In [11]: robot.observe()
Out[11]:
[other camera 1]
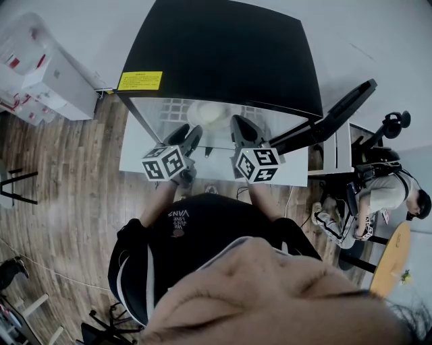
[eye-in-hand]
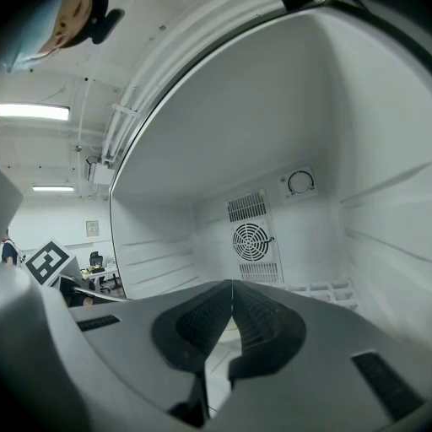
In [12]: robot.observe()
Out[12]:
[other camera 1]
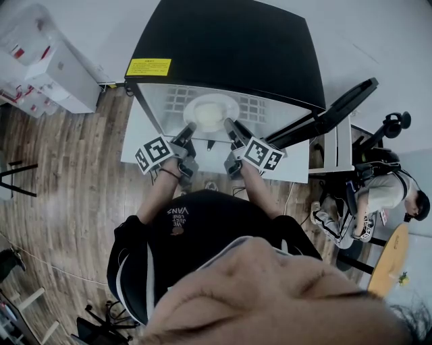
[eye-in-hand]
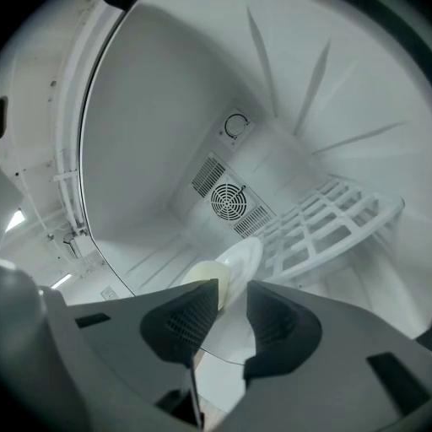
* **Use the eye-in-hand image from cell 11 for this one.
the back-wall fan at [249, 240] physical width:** 8.3 centimetres
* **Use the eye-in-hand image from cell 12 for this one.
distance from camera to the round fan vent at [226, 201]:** 26.7 centimetres
